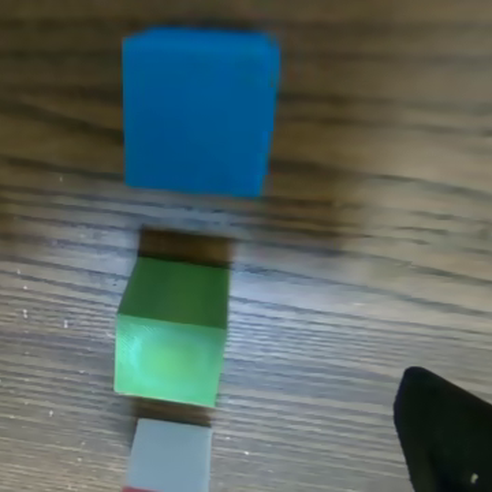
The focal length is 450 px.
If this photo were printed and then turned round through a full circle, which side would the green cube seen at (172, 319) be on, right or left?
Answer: Left
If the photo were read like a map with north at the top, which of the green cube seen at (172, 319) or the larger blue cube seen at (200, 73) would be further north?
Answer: The larger blue cube
